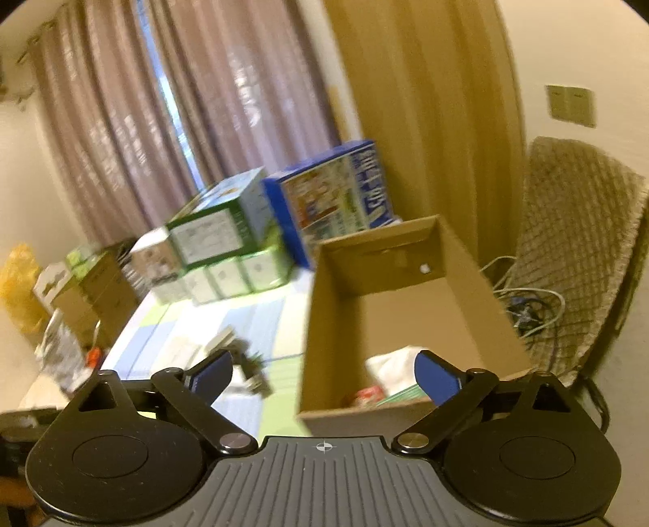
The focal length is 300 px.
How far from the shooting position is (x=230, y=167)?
1513 millimetres

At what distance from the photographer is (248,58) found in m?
1.202

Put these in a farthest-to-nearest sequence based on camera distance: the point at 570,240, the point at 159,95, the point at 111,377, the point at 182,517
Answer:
the point at 159,95 → the point at 570,240 → the point at 111,377 → the point at 182,517

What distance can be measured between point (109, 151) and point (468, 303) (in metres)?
1.936

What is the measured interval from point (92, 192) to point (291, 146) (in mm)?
1383

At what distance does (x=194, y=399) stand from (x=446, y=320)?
45.4cm

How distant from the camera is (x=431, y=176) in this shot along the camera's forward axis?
0.781m

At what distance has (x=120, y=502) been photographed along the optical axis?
0.032 metres

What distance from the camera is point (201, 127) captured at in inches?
53.66

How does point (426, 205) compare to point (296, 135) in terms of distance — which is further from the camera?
point (296, 135)

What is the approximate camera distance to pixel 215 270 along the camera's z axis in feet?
2.183

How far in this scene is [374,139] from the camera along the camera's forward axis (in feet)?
2.382

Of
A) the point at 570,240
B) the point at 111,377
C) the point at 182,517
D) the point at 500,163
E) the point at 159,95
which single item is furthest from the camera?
the point at 159,95

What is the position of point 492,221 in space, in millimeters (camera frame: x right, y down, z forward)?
(543, -189, 860)

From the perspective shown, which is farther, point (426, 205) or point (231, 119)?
point (231, 119)

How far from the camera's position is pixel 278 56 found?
1221mm

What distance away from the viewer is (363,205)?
0.720 metres

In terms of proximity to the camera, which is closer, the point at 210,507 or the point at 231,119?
the point at 210,507

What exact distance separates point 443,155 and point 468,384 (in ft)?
2.686

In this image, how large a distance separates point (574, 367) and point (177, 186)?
6.277 feet

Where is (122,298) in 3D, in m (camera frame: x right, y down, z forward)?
(-1.076, 0.096, 1.368)

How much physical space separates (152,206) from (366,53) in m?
1.507

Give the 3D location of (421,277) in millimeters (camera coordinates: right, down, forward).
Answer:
(180, -7, 543)
